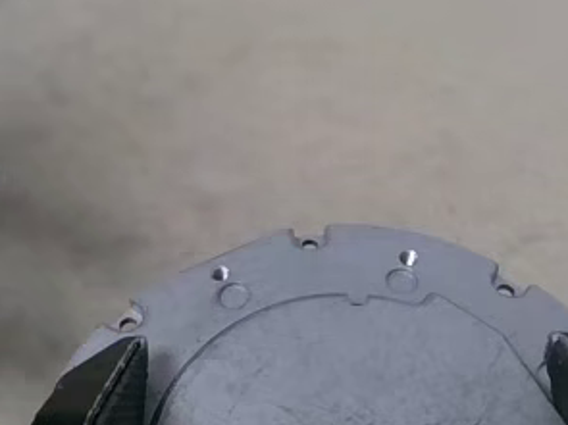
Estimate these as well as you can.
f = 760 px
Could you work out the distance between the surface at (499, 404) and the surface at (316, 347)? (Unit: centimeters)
2.5 cm.
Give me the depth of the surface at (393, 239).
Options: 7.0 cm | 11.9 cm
11.9 cm
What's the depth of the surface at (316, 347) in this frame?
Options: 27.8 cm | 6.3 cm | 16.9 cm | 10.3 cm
10.3 cm
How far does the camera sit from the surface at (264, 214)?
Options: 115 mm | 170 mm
170 mm
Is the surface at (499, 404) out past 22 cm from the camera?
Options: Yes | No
No
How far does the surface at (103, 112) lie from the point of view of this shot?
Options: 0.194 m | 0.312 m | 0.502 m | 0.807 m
0.194 m
